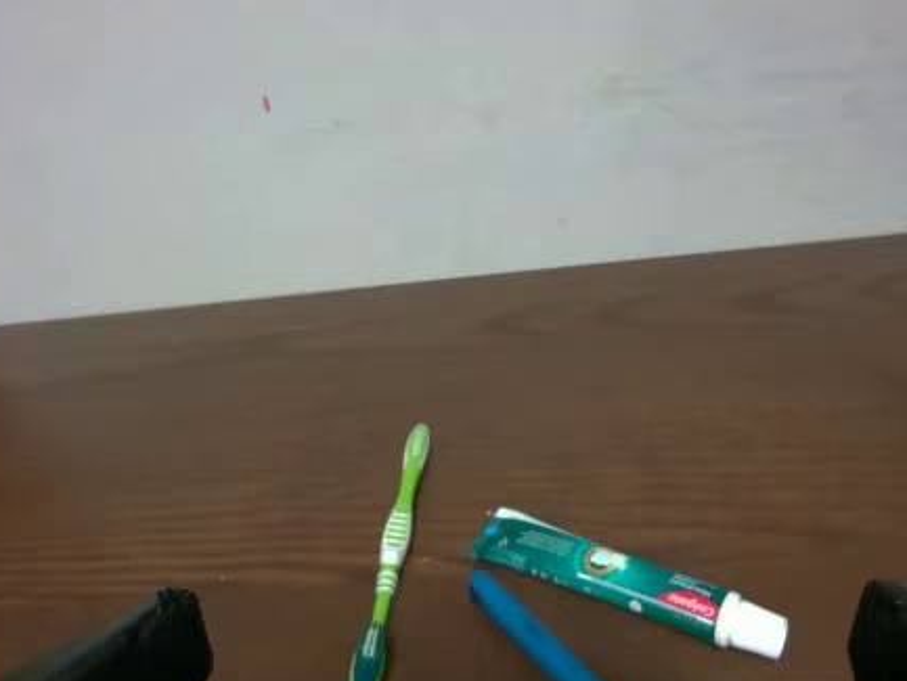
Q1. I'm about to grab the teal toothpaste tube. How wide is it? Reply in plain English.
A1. The teal toothpaste tube is roughly 2.2 centimetres across.

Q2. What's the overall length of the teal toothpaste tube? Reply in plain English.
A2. Tip to tip, the teal toothpaste tube measures about 14.0 centimetres.

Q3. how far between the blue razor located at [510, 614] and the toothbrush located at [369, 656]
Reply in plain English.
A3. Going straight from the blue razor located at [510, 614] to the toothbrush located at [369, 656] covers 5.9 centimetres.

